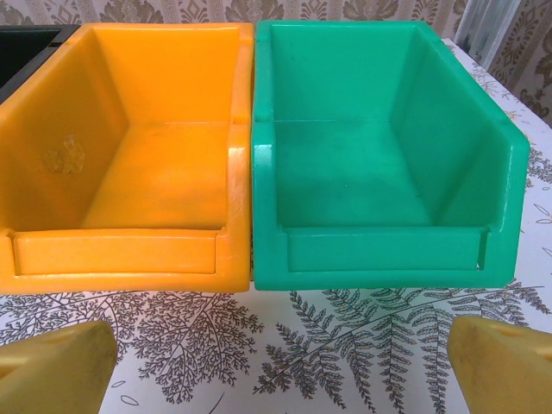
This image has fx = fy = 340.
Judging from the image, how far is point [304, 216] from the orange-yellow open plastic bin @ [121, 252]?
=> ~4.4in
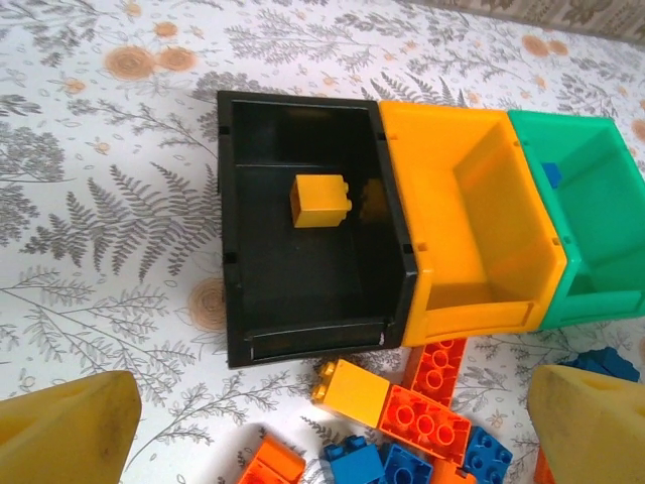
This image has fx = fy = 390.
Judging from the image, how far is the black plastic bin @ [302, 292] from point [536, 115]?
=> ~10.0in
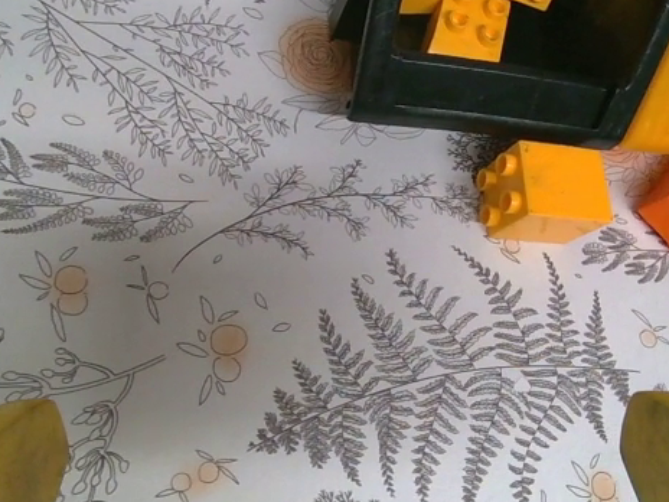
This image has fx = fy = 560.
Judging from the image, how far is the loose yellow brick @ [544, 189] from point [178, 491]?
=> ~6.7in
